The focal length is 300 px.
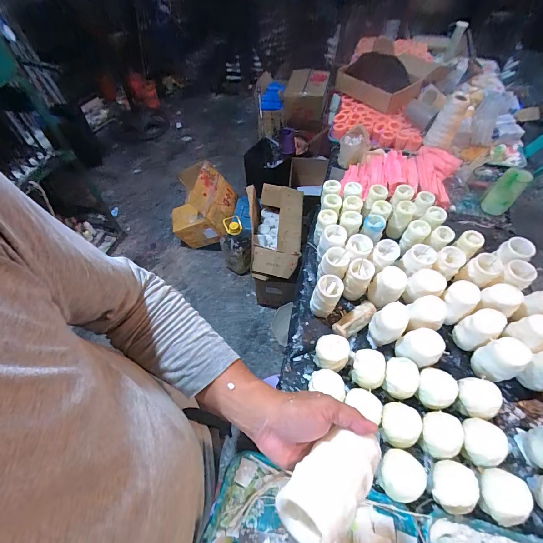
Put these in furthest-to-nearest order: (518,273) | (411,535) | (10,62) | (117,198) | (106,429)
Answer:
(117,198) → (10,62) → (518,273) → (411,535) → (106,429)

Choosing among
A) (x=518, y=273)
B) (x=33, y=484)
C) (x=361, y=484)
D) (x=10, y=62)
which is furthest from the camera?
(x=10, y=62)

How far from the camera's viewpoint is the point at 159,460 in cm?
26.3

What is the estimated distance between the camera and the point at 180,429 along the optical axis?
310mm

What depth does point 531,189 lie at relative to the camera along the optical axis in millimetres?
2058

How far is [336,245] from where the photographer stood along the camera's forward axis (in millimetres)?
726

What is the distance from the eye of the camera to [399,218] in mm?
815

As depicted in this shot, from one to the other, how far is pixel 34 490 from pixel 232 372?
7.85 inches

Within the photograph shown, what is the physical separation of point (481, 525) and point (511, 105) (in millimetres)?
1428

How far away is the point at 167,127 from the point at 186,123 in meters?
0.163

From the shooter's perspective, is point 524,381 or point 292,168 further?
point 292,168

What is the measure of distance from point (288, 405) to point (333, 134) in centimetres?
108.6

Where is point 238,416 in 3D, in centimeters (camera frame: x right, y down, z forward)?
(-3.7, 16.3, 33.5)

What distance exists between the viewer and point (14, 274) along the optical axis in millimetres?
192

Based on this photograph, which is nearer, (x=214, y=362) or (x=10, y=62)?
(x=214, y=362)

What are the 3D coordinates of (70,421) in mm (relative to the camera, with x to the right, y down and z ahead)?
(-133, 99, 197)

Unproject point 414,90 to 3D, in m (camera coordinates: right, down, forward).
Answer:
(0.579, -0.734, 1.210)

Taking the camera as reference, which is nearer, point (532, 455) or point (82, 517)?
point (82, 517)

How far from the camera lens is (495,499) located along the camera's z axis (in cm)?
49.7

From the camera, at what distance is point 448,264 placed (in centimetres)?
70.5

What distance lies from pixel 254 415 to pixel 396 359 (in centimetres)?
40.6

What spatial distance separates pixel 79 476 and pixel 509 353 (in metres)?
0.708

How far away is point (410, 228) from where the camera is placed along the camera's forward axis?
0.786m
